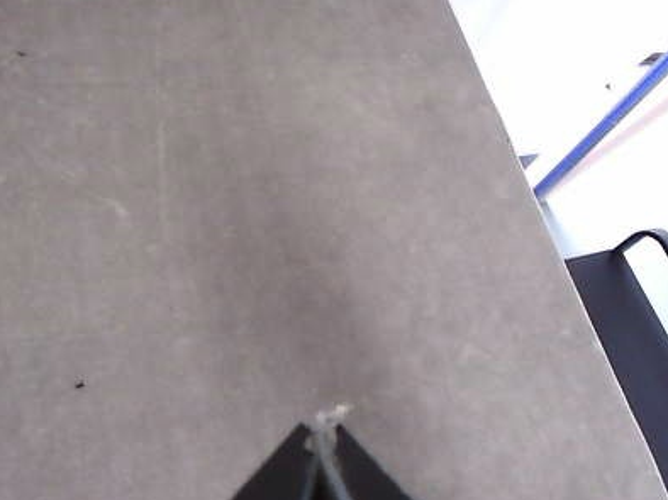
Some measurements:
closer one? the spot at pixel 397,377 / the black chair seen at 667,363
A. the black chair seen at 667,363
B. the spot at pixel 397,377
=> B
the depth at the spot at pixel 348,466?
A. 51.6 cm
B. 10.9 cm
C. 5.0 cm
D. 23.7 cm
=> B
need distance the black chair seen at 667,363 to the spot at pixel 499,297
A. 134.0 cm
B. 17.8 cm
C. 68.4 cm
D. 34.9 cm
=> C
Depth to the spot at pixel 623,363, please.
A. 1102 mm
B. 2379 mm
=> A
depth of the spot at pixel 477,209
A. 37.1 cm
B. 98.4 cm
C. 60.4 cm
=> C
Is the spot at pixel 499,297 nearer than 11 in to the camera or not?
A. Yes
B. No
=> B
